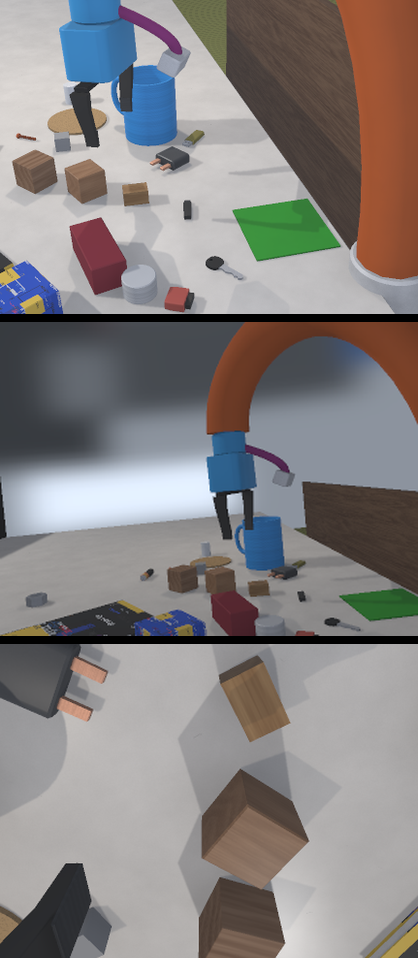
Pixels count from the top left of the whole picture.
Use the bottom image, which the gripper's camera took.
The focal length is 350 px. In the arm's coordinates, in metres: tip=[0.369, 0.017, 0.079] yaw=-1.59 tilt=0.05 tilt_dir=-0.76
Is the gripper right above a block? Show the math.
Block: pixel (252, 830)
Spot straight below the gripper: (233, 745)
Offset right in the image ~ 0.006 m
Offset up in the image ~ -0.029 m
Image right, in the arm's axes = (cos(yaw), sin(yaw)) = (cos(-1.59), sin(-1.59)) = (-0.019, -1.000)
Image up, in the arm's axes = (-sin(yaw), cos(yaw)) = (1.000, -0.019)
Move = offset right * image right + offset up * image up = 0.006 * (-0.019, -1.000) + (-0.029) * (1.000, -0.019) = (-0.029, -0.005) m
Goal = tip + move = (0.369, 0.017) + (-0.029, -0.005) = (0.340, 0.012) m
Distance to move = sqrt((-0.029)**2 + (-0.005)**2) = 0.029 m
Lined up (within 0.02 m)? 0.029 >= 0.02, so no
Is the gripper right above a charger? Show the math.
Charger: pixel (35, 667)
Spot straight below the gripper: (233, 745)
Offset right in the image ~ -0.093 m
Offset up in the image ~ 0.050 m
Image right, in the arm's axes = (cos(yaw), sin(yaw)) = (cos(-1.59), sin(-1.59)) = (-0.019, -1.000)
Image up, in the arm's axes = (-sin(yaw), cos(yaw)) = (1.000, -0.019)
Move = offset right * image right + offset up * image up = -0.093 * (-0.019, -1.000) + 0.050 * (1.000, -0.019) = (0.052, 0.092) m
Goal = tip + move = (0.369, 0.017) + (0.052, 0.092) = (0.421, 0.109) m
Distance to move = sqrt(0.052**2 + 0.092**2) = 0.106 m
Lined up (within 0.02 m)? 0.106 >= 0.02, so no
